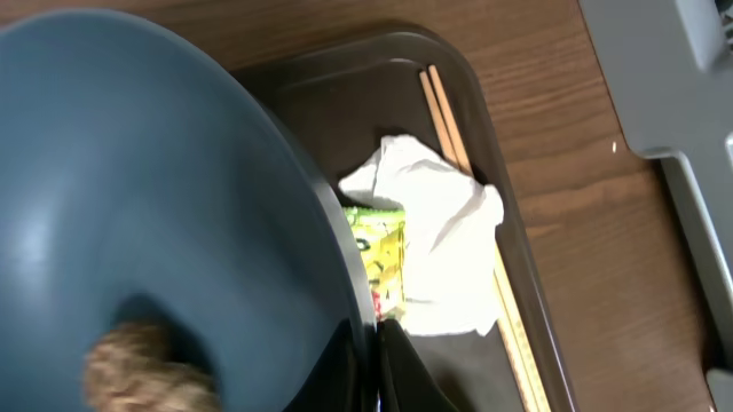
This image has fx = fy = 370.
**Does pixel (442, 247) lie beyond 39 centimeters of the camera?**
No.

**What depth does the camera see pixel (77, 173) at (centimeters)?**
13.4

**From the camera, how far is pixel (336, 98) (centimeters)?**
23.1

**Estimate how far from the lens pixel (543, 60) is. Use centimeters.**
24.7

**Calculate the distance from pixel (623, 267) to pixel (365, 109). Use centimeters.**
20.2

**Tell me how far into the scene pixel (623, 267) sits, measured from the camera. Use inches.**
9.8

